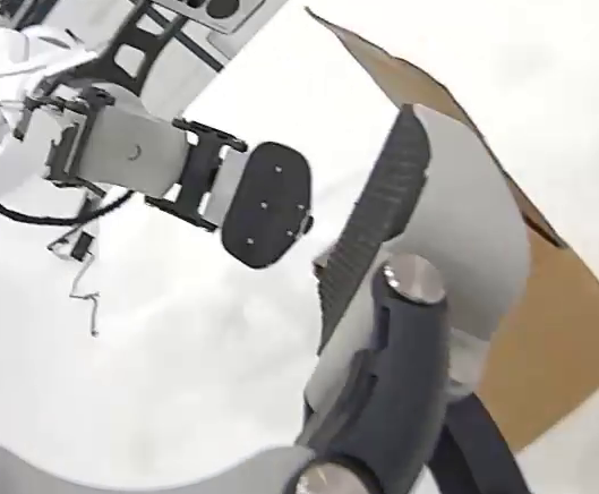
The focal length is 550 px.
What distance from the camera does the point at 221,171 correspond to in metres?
0.27

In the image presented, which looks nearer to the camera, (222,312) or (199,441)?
(199,441)

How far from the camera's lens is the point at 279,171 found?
0.877 feet

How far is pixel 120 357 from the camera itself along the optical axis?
1.658 ft

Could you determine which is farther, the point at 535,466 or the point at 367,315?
the point at 535,466

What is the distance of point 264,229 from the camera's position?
271 millimetres

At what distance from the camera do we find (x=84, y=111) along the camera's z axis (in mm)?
236

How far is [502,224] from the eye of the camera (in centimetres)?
9.3

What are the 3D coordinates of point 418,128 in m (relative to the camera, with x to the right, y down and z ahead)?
(0.020, -0.021, 0.100)

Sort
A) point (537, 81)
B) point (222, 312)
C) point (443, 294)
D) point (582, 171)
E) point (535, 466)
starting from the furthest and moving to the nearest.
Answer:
point (222, 312) → point (537, 81) → point (582, 171) → point (535, 466) → point (443, 294)

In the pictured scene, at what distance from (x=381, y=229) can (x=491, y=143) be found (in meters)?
0.29

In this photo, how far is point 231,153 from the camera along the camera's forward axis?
0.27m

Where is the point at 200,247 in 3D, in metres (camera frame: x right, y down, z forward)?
(-0.091, 0.002, 0.512)

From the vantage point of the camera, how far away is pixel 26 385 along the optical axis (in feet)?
6.84

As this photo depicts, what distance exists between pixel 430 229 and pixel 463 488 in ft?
0.13

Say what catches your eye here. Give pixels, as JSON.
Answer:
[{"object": "carton", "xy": [561, 324]}]

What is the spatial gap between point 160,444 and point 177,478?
0.03 meters

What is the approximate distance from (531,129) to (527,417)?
0.17 metres
